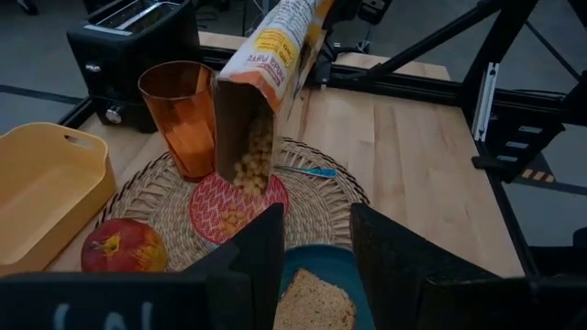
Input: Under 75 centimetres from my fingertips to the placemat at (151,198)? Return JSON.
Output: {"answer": true}
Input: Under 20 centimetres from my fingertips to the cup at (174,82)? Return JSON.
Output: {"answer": false}
